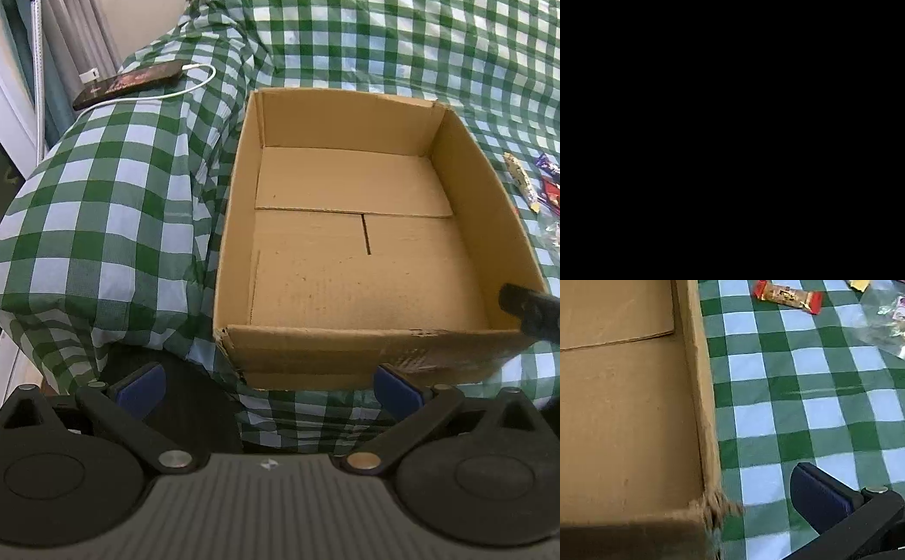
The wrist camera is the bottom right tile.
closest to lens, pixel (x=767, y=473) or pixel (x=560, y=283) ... pixel (x=767, y=473)
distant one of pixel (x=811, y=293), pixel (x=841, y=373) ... pixel (x=811, y=293)
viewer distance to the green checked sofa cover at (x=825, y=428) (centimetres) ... 32.2
